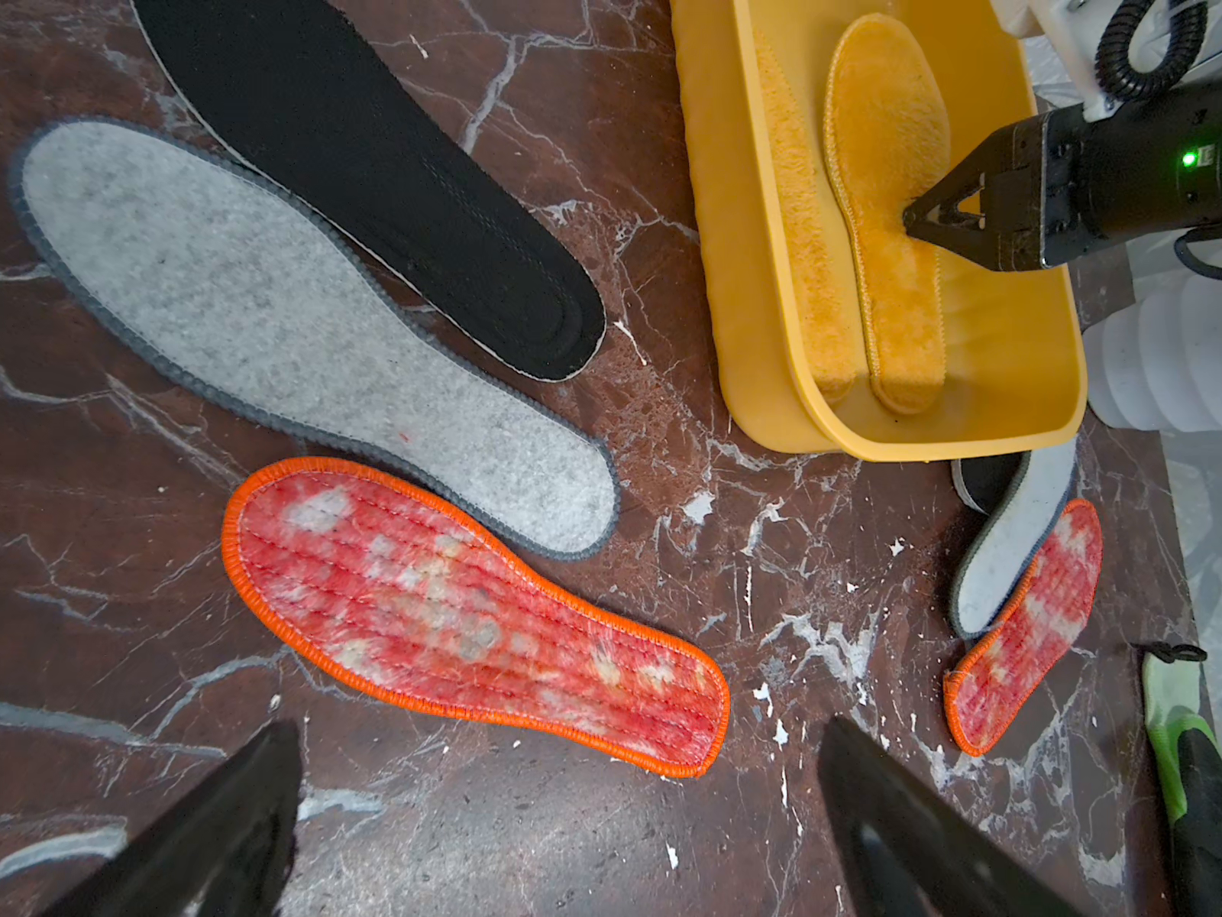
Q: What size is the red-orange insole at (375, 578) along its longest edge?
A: ~9.3 inches
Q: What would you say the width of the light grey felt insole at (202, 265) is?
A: ~2.7 inches
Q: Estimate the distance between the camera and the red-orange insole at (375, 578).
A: ~8.0 inches
